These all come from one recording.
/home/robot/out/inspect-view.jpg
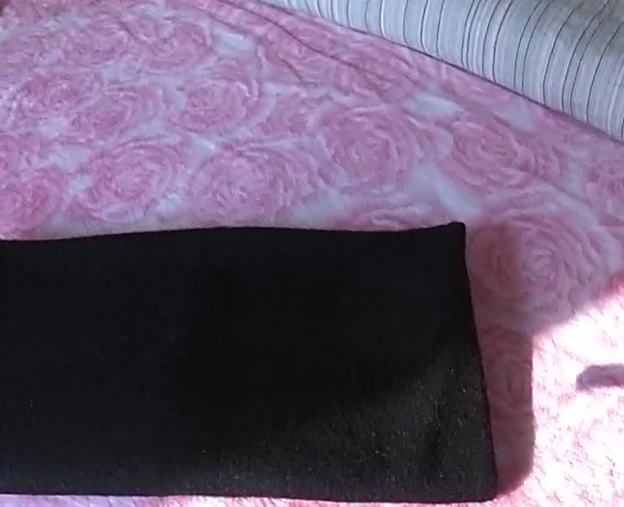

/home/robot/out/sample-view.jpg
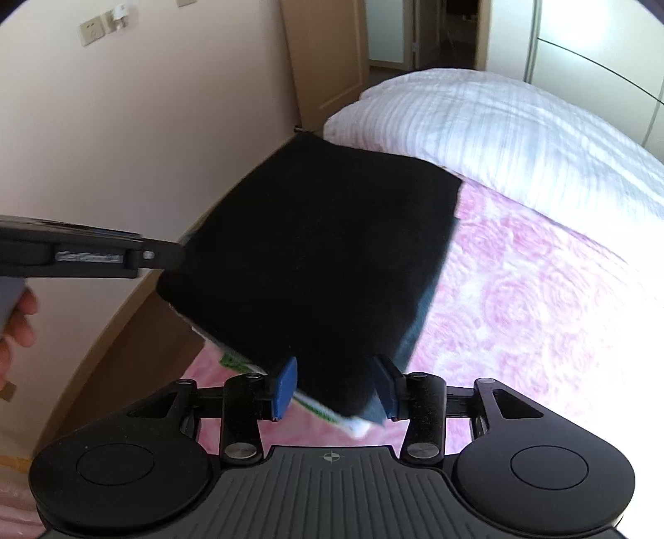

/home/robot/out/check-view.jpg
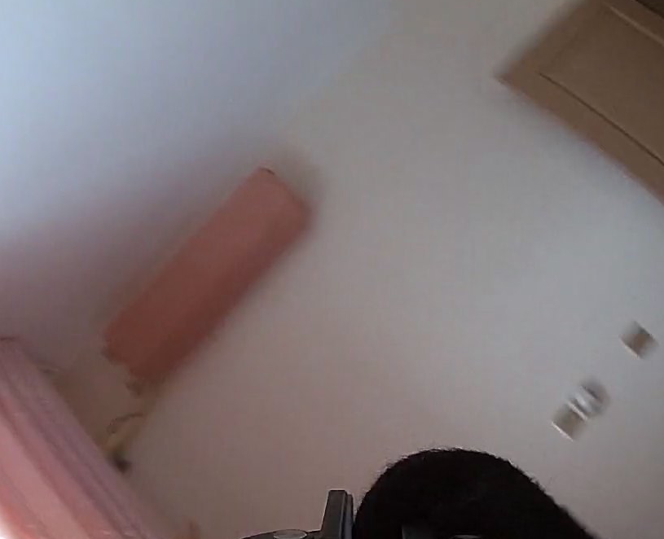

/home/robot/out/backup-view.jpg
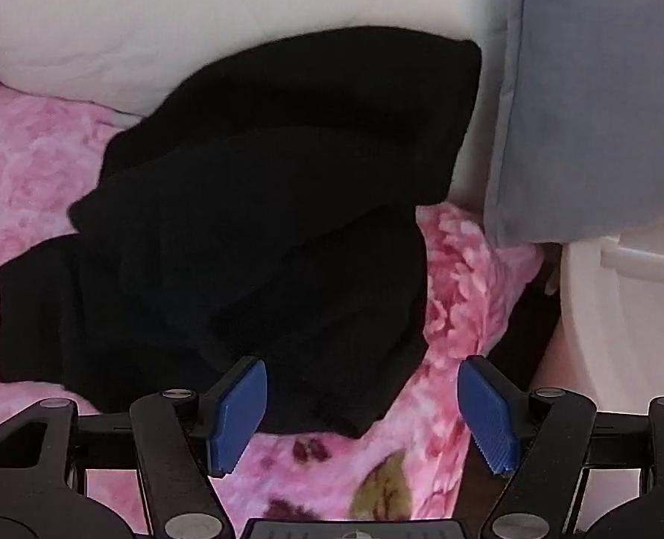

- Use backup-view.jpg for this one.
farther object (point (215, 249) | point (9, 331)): point (9, 331)
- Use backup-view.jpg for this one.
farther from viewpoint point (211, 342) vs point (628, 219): point (628, 219)
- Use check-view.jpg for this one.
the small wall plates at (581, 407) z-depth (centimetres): 193
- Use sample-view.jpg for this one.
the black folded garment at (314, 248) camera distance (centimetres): 26
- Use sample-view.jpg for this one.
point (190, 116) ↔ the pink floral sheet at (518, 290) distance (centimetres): 121
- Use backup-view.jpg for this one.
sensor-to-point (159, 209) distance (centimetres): 38
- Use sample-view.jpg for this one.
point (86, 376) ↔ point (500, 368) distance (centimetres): 141
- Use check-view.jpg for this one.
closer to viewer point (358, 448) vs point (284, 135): point (358, 448)
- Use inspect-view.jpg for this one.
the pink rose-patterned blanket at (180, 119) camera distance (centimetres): 69
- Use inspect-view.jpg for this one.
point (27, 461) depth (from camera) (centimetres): 41
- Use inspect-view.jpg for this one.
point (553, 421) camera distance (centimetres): 45
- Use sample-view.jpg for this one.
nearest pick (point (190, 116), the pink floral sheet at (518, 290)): pink floral sheet at (518, 290)
